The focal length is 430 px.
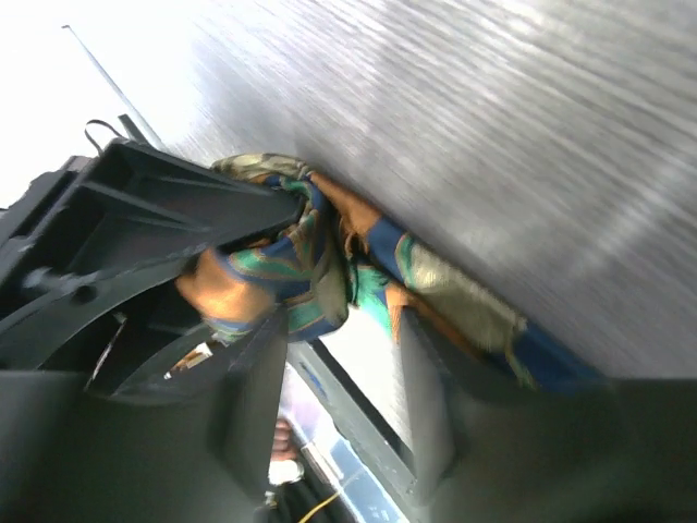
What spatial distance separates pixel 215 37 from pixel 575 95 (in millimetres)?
156

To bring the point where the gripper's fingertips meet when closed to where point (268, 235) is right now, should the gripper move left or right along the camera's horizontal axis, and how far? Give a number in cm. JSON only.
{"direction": "left", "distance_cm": 2.5}

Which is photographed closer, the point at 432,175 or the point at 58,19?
the point at 432,175

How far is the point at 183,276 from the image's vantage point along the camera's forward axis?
153mm

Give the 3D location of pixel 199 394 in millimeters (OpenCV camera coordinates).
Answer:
(-24, 21, 67)

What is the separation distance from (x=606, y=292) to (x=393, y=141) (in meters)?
0.063

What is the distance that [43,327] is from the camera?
0.134 m

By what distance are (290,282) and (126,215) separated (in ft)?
0.244

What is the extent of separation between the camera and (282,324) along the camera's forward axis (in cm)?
12.0

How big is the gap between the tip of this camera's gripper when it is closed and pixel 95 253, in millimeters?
94

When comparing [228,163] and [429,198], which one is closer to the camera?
[429,198]

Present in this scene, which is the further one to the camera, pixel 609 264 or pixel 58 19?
pixel 58 19

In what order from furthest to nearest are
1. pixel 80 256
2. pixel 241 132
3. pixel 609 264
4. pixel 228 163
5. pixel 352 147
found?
pixel 241 132
pixel 228 163
pixel 80 256
pixel 352 147
pixel 609 264

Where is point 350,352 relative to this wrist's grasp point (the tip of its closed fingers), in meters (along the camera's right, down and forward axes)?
(0.003, 0.037, 0.108)

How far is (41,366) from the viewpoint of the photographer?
0.470 ft

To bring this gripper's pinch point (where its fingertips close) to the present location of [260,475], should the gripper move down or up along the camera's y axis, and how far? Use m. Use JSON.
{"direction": "down", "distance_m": 0.028}

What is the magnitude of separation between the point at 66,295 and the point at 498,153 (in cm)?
13.2

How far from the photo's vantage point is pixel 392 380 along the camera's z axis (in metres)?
0.219

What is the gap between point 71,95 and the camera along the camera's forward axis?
0.661m

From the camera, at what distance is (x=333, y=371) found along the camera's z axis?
32.2 cm

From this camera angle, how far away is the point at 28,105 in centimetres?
63.4

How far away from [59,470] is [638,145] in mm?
83

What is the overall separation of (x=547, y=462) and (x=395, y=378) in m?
0.179

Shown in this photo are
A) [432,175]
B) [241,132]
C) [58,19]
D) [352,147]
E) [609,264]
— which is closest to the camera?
[609,264]

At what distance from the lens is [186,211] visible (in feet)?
0.521

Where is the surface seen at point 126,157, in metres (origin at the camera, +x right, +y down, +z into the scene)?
(-0.092, -0.043, 0.174)

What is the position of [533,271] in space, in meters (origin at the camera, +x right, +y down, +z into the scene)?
(0.042, 0.002, 0.098)
